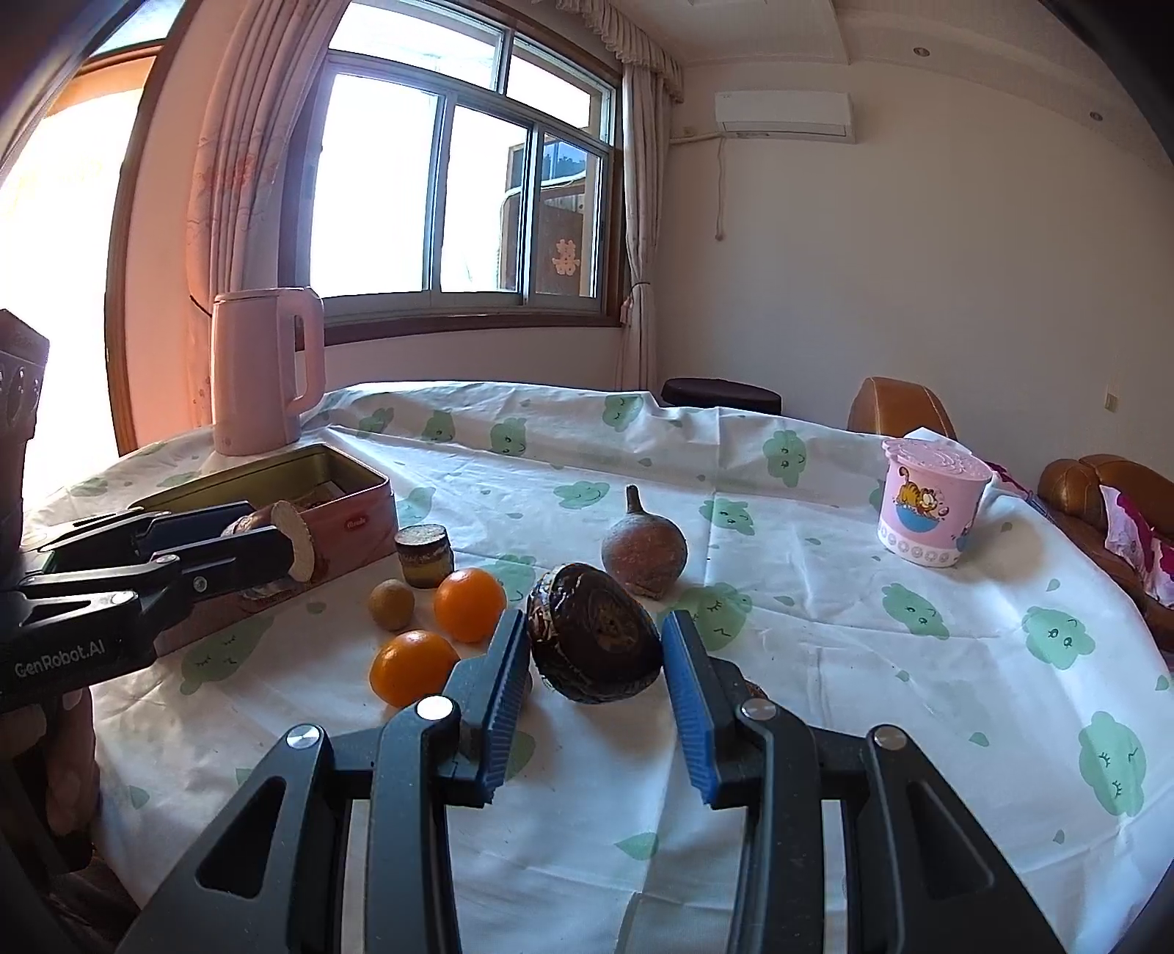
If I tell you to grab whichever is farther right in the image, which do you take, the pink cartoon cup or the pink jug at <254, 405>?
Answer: the pink cartoon cup
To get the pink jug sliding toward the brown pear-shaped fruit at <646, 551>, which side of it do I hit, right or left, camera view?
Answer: left
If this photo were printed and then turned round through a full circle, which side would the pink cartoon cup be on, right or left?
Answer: right
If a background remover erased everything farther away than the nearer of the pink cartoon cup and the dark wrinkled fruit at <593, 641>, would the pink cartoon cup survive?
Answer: no
